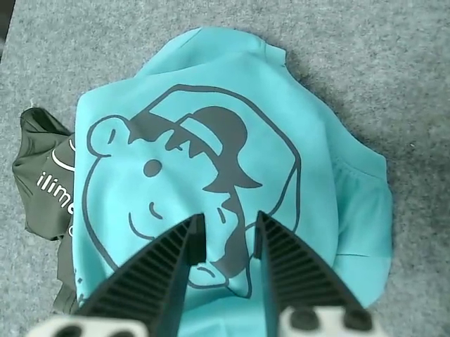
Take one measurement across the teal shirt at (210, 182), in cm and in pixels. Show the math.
Real span ≈ 19.9 cm
Endpoints: (74, 182), (386, 182)
Apparent span = 386 - 74 = 312 px
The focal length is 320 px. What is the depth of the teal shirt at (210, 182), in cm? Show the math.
Depth = focal length × real span / apparent span = 320 × 19.9 / 312 = 20.4 cm
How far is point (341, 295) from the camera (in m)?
0.09
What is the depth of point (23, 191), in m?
0.34
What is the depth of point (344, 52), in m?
0.27
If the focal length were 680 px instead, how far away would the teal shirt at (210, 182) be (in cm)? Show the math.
Depth = focal length × real span / apparent span = 680 × 19.9 / 312 = 43.4 cm
